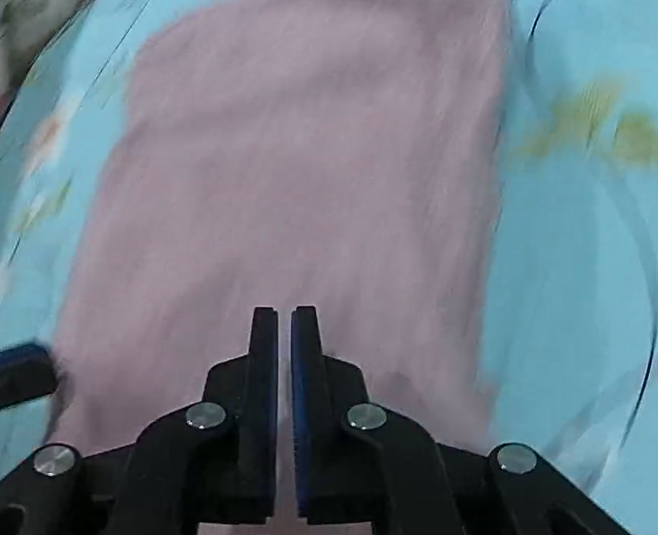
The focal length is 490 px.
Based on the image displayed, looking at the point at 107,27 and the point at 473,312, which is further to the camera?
the point at 107,27

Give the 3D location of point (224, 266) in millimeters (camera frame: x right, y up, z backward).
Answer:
(-45, 0, -204)

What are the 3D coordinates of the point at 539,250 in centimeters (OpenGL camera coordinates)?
(9.4, 0.5, -20.1)

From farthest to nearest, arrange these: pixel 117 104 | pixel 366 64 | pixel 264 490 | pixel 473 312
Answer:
pixel 117 104 > pixel 366 64 > pixel 473 312 > pixel 264 490

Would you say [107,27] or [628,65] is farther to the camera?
[107,27]

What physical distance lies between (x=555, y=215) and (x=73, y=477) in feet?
0.670

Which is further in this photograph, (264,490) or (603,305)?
(603,305)

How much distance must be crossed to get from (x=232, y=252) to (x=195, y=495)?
14.3 centimetres

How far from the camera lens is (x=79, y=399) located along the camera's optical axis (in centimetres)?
22.0

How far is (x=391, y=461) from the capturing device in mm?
72

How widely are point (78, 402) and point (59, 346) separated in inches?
1.47

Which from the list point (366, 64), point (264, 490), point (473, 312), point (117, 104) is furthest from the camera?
point (117, 104)

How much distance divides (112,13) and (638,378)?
55.0cm

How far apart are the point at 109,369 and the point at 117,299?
1.43 inches

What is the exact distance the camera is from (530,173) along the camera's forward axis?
20.9 centimetres

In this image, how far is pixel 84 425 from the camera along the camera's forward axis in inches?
8.44

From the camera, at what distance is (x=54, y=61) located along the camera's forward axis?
18.86 inches

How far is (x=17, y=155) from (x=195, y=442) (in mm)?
517

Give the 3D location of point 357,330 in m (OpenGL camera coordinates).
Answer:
(0.010, -0.022, -0.165)

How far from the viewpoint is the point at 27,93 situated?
0.492 m

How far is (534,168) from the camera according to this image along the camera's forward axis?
208mm

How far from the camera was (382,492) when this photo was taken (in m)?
0.069

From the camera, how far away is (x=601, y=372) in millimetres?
176
